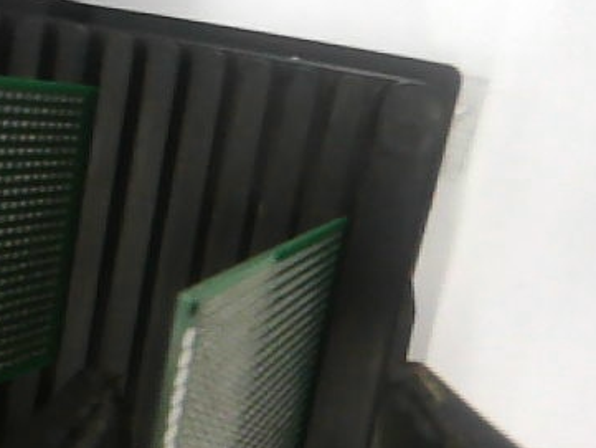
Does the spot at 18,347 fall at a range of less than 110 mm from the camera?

nope

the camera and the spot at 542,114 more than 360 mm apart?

nope

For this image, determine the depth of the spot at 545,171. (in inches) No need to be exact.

8 in

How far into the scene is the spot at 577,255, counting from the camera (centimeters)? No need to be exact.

20 cm

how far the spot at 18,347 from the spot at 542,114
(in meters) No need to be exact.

0.13 m

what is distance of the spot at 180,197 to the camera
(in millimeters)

167 mm

